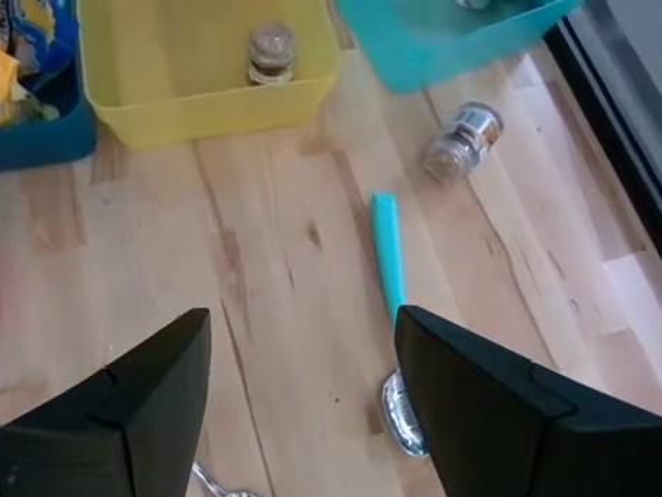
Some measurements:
TCP to the teal-handled spoon at (386, 271) along tool axis	230 millimetres
side shift to align with the teal-handled spoon at (386, 271)	78 millimetres to the right
